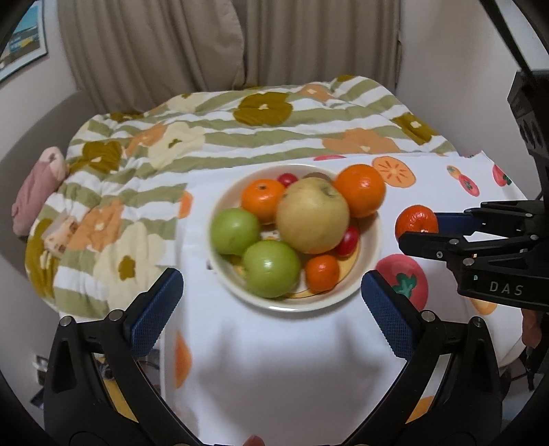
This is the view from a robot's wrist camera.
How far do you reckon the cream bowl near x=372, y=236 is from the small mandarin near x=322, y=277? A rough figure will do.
Straight line: 8 cm.

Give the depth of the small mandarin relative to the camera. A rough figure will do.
It's about 18 cm away.

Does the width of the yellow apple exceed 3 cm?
yes

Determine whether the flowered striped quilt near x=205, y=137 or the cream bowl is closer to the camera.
The cream bowl sits closer.

